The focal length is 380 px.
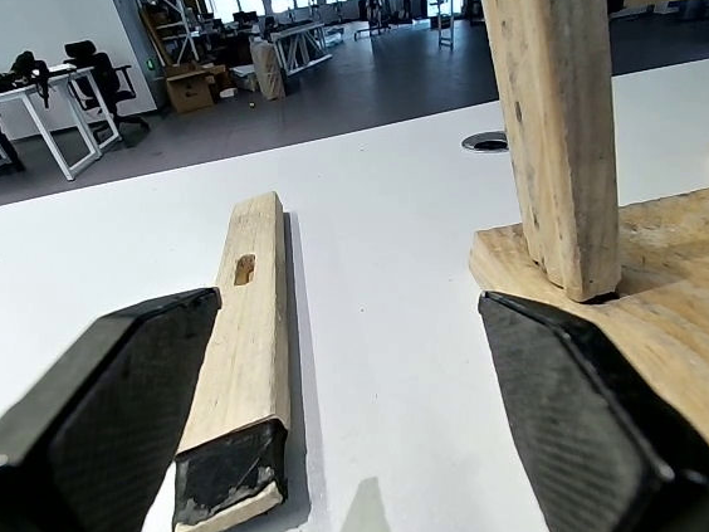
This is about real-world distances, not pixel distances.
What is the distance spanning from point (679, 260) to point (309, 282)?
177 mm

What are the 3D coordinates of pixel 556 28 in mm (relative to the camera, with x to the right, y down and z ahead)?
(53, -63, 103)

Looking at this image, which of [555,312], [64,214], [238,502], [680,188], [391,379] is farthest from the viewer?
[64,214]

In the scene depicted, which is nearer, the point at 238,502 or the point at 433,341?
the point at 238,502

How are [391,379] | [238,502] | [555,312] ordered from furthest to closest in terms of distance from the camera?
[391,379] > [238,502] > [555,312]

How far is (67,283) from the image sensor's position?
0.882 ft

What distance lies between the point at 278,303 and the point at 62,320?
0.148 meters

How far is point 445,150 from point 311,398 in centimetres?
29.0

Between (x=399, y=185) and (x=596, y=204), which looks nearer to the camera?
(x=596, y=204)

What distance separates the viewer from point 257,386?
5.58 inches

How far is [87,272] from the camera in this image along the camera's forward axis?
0.914 ft

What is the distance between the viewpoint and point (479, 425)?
13.9 cm

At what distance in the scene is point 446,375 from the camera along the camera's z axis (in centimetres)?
15.9

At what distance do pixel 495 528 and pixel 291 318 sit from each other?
0.131 m

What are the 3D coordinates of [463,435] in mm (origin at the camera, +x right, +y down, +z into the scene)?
(40, 63, 137)

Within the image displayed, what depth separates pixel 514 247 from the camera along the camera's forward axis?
0.183 m

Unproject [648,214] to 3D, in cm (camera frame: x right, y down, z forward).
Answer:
(14.6, -2.5, 18.9)

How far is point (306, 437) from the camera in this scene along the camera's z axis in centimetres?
14.7

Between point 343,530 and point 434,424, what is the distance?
0.048 m

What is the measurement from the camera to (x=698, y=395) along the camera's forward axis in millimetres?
109

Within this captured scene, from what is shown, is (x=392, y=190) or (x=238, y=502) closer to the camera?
(x=238, y=502)

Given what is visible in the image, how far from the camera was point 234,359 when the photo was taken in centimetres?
15.6

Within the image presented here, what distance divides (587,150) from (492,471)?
0.356 ft
